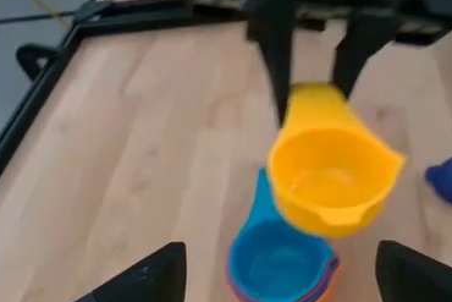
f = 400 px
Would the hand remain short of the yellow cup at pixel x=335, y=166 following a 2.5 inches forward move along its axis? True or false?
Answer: true
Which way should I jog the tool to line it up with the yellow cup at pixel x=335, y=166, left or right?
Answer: right
